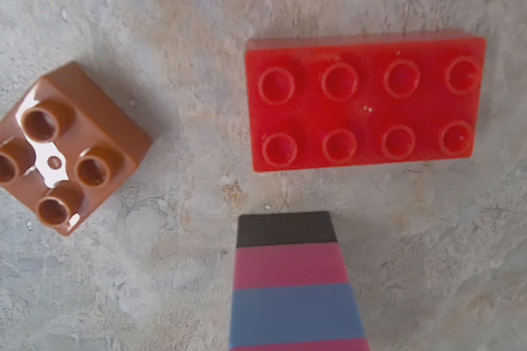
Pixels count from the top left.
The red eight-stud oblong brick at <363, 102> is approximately 1.1 in in width.
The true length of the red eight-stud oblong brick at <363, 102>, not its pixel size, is 2.2 in.
